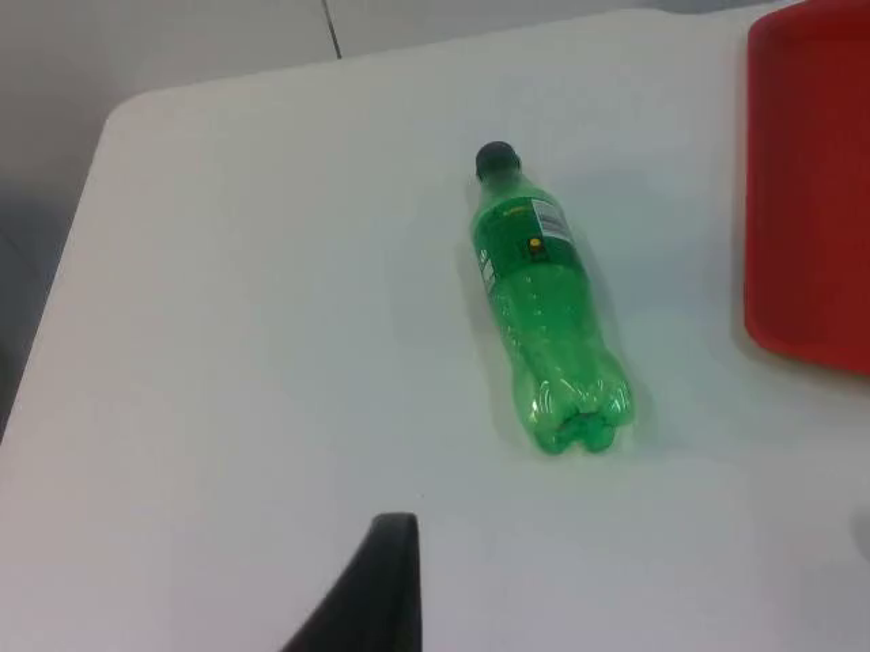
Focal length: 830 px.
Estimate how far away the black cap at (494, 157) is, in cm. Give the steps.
True span ≈ 2.8 cm
Opposite edges: (476, 163), (516, 152)
Span in pixels = √((516 − 476)² + (163 − 152)²) = 41 px
Depth = focal length × true span / span in pixels = 830 × 2.8 / 41 = 56.7 cm
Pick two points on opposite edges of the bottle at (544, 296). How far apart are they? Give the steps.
True span ≈ 5.7 cm
Opposite edges: (493, 316), (587, 281)
Span in pixels = √((587 − 493)² + (316 − 281)²) = 100 px
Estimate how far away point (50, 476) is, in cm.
49.9
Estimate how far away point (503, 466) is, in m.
0.459
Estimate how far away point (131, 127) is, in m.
0.723
